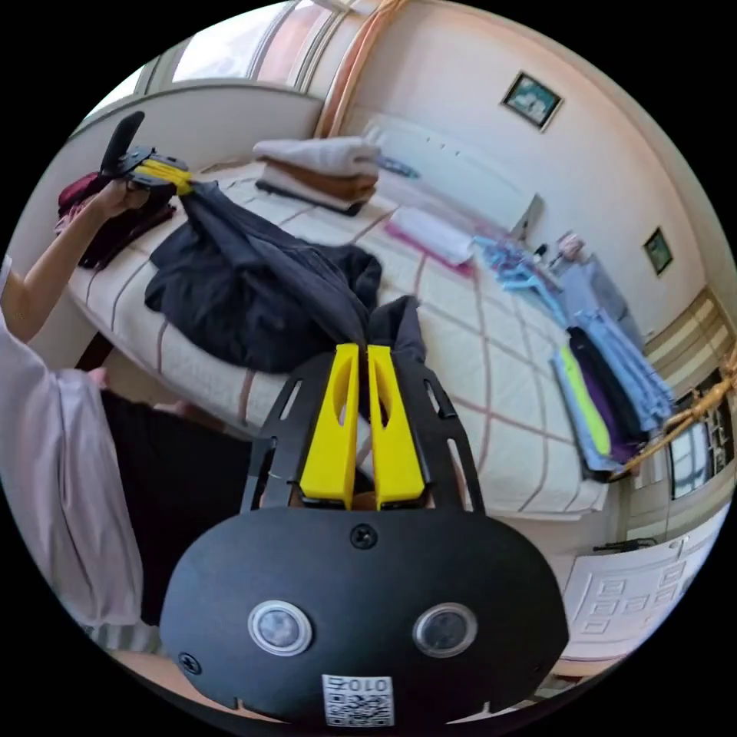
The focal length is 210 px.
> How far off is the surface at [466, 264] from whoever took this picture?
54.5 cm
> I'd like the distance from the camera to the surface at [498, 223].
147.1 cm
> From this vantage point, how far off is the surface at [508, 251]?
74.0 cm
